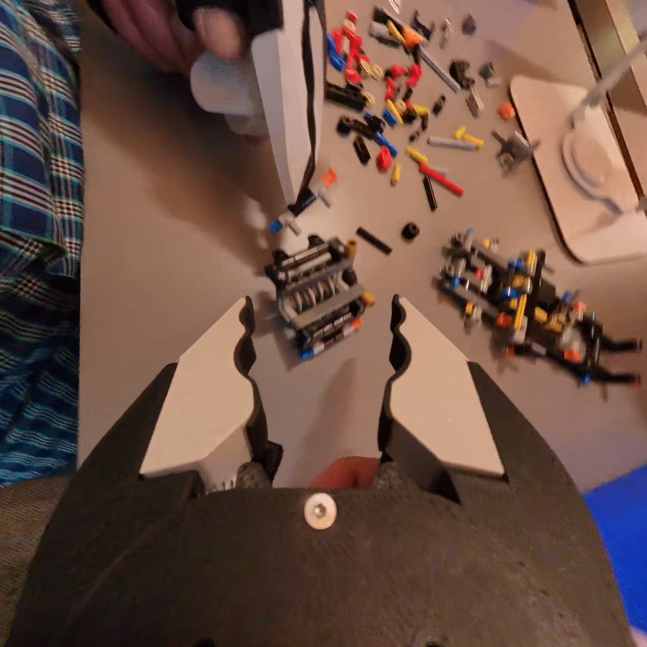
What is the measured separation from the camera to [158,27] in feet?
0.461

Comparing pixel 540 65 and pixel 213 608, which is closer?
pixel 213 608

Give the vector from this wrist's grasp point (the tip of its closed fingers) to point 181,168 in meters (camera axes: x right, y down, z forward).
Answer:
(-0.092, -0.085, 0.023)

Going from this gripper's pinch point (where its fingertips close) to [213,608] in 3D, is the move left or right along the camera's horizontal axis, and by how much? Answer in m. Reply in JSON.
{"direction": "left", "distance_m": 0.016}

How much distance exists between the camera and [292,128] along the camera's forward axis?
13.0cm

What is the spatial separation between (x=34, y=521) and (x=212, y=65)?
1063 millimetres

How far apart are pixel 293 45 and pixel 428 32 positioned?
25.7cm

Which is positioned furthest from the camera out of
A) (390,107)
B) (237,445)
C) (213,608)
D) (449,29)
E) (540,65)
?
(540,65)

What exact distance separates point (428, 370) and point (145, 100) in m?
0.236

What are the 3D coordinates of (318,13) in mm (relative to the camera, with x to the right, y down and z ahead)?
(-3, -172, 151)

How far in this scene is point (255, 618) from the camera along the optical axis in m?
0.038

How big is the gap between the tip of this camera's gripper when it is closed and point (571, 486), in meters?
0.119

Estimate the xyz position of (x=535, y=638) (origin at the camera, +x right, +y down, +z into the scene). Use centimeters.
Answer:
(2.9, 4.3, 3.7)

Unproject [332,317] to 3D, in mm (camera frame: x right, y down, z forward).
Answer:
(5, -3, 164)

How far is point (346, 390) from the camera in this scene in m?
0.179

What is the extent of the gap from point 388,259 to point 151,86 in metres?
0.199

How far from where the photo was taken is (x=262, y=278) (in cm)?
17.7

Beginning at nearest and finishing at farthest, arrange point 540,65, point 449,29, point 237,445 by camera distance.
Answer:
point 237,445 → point 449,29 → point 540,65

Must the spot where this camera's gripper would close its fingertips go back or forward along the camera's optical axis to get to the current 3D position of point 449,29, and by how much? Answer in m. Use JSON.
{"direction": "forward", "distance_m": 0.129}

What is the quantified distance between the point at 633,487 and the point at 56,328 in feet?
1.397

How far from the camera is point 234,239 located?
17.7cm

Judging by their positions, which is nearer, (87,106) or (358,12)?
(87,106)

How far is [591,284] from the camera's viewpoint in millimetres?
283

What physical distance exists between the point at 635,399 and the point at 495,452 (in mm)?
339

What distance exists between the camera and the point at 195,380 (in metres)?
0.082

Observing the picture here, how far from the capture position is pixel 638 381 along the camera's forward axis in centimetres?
23.5

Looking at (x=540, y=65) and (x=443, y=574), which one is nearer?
(x=443, y=574)
